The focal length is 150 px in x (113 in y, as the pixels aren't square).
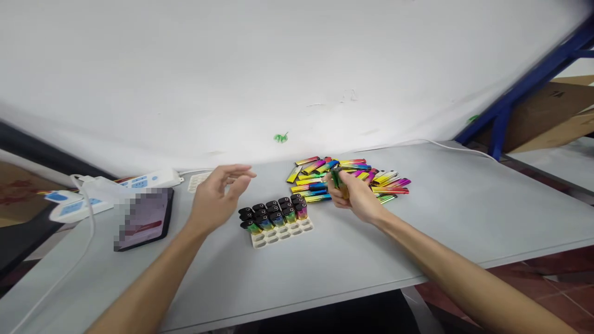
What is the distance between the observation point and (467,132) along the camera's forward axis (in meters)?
0.519

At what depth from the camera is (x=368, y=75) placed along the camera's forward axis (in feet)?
1.052

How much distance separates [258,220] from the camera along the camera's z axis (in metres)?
0.237

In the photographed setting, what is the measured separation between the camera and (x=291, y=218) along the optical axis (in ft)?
0.971

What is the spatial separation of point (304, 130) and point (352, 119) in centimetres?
13.3

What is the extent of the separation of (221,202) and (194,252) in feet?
0.313

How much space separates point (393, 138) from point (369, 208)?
0.388m

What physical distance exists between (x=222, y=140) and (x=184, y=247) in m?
0.326

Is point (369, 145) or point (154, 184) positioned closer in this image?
point (154, 184)

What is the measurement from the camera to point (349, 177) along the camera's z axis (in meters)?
0.231

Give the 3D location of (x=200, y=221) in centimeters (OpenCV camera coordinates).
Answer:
(-12.8, 9.1, 19.0)

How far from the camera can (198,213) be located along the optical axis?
0.191m

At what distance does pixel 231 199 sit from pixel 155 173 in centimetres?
39.2

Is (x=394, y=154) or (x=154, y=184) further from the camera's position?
(x=394, y=154)

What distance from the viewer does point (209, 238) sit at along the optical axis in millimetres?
294

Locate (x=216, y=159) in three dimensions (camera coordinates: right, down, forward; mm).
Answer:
(-243, -29, 429)

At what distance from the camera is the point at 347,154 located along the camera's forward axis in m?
0.533

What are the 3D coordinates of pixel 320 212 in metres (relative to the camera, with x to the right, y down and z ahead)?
(0.044, 0.129, 0.323)

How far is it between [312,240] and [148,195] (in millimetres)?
413

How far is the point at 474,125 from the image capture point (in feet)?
1.644
